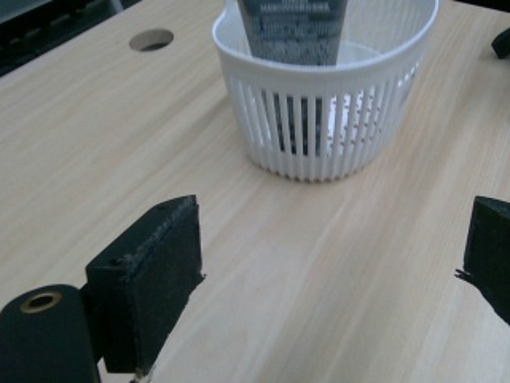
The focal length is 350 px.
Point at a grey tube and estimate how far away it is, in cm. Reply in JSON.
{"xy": [292, 27], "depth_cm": 18.1}
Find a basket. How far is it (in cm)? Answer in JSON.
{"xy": [324, 120], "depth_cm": 20.3}
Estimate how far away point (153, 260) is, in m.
0.071
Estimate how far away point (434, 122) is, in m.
0.299
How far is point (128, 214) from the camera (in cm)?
24.6
